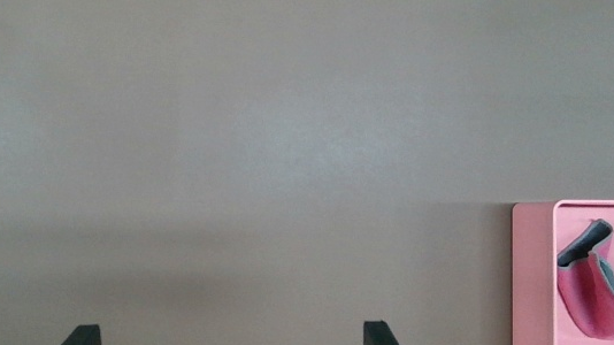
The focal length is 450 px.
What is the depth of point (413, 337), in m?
0.612
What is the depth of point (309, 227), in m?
0.615
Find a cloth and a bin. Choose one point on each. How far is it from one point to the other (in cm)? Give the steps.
Cloth: at (590, 294), depth ~ 59.1 cm
Bin: at (534, 305), depth ~ 56.2 cm
Offset in the image plane ~ 9.4 cm
Depth offset = 59.1 - 56.2 = 2.9 cm
Distance = sqrt(offset in the image plane**2 + depth offset**2) = sqrt(9.4**2 + 2.9**2) = 9.8 cm
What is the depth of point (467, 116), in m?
0.623
